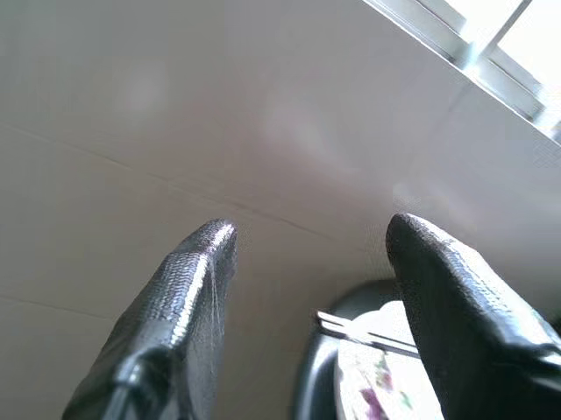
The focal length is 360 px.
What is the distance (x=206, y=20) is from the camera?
29.6cm

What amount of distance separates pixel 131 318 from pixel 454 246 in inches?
2.60

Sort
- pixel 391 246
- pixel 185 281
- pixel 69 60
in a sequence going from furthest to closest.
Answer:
pixel 69 60 > pixel 391 246 > pixel 185 281

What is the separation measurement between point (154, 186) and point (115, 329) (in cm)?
34.3

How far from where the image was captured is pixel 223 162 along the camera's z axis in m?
0.377

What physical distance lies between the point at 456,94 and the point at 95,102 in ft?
1.174

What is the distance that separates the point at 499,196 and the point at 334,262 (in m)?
0.230

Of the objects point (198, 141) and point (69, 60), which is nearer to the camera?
point (69, 60)

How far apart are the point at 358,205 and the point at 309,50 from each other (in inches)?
7.58

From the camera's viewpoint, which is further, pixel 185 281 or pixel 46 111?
pixel 46 111

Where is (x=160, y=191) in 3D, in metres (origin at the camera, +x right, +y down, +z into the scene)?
(-0.131, -0.017, 0.389)

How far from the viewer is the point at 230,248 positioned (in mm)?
98

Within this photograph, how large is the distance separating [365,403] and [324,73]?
0.281 metres

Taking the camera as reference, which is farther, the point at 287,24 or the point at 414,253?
the point at 287,24

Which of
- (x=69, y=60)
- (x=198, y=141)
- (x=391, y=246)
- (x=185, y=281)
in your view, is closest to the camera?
(x=185, y=281)

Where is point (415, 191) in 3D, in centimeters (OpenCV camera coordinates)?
(16.6, -1.9, 43.4)

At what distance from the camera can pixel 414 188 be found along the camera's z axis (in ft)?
1.414

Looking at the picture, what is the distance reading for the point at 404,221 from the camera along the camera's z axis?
0.318ft

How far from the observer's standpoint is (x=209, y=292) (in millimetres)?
72

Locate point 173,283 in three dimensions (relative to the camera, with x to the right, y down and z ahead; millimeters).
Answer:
(-20, 14, 67)

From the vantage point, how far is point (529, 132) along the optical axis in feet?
1.344

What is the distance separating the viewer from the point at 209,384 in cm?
7.2

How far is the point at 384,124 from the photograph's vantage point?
1.234 feet
